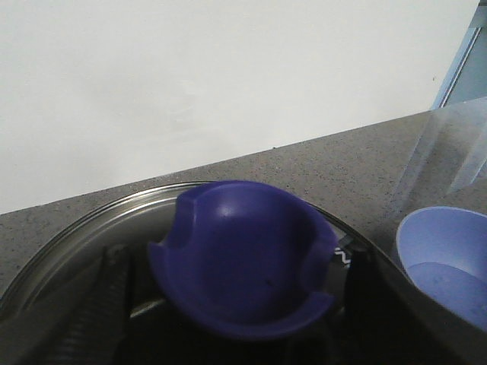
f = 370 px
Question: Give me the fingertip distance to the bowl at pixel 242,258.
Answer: 0.7 cm

